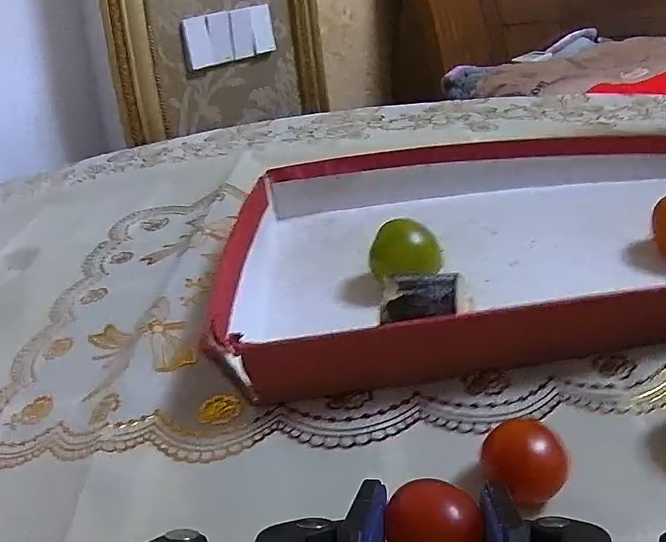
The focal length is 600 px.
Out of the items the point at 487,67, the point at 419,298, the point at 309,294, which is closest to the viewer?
the point at 419,298

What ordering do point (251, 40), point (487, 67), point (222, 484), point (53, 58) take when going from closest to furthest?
point (222, 484)
point (53, 58)
point (251, 40)
point (487, 67)

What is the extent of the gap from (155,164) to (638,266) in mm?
485

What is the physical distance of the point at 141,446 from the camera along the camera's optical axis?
22.1cm

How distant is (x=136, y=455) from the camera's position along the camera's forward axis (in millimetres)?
216

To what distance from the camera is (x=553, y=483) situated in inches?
6.33

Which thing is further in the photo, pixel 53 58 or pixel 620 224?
pixel 53 58

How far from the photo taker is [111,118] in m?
0.93

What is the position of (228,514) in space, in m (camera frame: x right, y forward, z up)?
(-0.037, 0.185, -0.079)

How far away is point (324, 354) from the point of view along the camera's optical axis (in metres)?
0.21

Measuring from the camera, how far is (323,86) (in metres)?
1.15

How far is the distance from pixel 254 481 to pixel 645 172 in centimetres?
34.4

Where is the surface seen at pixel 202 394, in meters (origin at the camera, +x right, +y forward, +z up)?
(-0.056, 0.244, -0.050)

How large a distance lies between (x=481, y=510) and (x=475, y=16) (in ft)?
4.48

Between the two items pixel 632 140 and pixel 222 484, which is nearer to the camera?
pixel 222 484

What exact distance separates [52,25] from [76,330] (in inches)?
30.50

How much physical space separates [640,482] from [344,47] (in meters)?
1.18

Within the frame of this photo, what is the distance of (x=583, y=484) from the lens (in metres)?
0.17

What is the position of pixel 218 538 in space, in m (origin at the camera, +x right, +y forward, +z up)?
(-0.039, 0.176, -0.084)

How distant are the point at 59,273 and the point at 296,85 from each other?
0.81m

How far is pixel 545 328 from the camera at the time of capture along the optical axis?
0.702 ft

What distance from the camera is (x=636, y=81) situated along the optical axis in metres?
1.22

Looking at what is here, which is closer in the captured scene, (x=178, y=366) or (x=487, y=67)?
(x=178, y=366)
